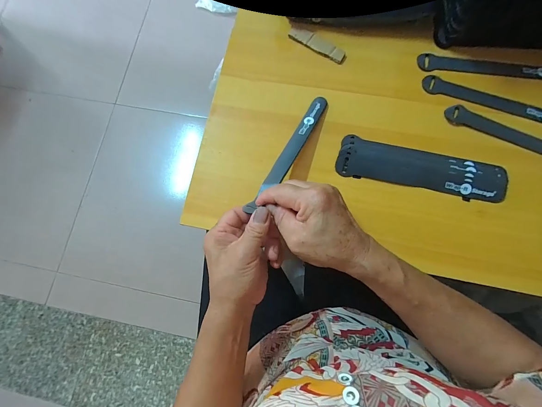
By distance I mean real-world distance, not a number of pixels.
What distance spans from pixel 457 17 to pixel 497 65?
9.0 cm

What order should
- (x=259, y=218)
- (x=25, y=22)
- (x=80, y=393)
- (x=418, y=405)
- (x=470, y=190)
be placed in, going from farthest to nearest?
(x=25, y=22)
(x=80, y=393)
(x=470, y=190)
(x=259, y=218)
(x=418, y=405)

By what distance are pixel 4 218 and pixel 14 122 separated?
39.7 centimetres

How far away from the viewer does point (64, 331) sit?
81.2 cm

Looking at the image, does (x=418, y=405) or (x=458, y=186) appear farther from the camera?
(x=458, y=186)

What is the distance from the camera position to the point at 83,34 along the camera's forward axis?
4.188 ft

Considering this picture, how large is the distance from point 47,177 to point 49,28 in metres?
0.710

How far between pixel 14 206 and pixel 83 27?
3.007 ft

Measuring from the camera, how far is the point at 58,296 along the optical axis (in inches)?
31.51

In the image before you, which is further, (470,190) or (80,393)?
(80,393)

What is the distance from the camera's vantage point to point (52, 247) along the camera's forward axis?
1.157m

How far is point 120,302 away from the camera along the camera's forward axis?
0.797 meters

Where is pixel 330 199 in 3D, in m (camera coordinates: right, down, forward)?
(0.053, -0.004, 0.234)

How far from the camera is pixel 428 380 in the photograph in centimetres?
19.8

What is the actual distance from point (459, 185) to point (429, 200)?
3.9cm

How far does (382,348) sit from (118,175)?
0.875 meters

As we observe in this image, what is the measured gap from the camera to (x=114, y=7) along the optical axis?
53.98 inches

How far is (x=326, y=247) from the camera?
8.93 inches

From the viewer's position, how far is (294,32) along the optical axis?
0.374 meters

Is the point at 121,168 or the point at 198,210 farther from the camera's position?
the point at 121,168

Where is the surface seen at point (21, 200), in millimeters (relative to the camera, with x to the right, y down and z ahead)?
(-1064, -13, 1114)

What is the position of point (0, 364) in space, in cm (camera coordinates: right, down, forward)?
(-83.5, 49.5, 80.7)

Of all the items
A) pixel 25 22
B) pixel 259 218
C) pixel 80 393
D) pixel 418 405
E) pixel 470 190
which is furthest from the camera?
pixel 25 22
